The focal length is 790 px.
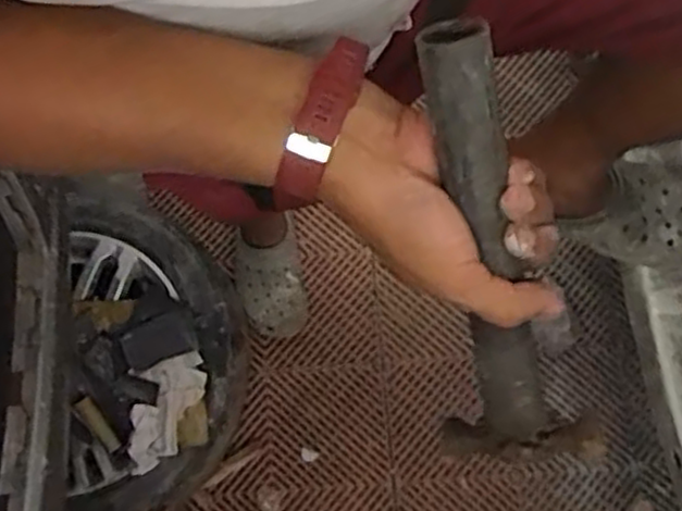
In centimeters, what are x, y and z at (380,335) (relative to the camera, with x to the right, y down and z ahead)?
(6.9, 14.1, 141.6)

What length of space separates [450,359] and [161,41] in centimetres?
107.4

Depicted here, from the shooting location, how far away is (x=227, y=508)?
1.334 meters

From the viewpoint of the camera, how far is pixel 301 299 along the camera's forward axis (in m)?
1.388

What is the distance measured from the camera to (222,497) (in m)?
1.335

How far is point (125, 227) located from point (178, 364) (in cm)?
24.8

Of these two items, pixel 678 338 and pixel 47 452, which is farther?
pixel 678 338

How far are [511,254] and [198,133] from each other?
6.64 inches

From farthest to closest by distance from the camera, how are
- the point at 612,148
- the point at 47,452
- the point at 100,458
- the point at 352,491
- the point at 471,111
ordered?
the point at 352,491 > the point at 100,458 > the point at 612,148 > the point at 47,452 > the point at 471,111

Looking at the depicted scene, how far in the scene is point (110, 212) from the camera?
1.273 meters

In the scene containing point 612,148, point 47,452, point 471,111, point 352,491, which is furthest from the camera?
point 352,491

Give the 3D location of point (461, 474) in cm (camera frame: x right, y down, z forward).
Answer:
(20.2, 36.8, 135.6)

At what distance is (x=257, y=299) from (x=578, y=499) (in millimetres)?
632

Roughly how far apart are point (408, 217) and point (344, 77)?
0.247ft

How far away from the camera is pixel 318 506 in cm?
134.7

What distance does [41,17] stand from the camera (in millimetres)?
385

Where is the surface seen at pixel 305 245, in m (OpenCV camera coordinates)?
(-0.065, -0.019, 1.432)

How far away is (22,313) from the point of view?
728 millimetres

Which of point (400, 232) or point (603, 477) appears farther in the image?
point (603, 477)

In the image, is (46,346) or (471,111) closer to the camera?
(471,111)

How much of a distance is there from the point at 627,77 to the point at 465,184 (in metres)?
0.399

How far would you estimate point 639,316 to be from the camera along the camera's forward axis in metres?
0.978

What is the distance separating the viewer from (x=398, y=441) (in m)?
1.376
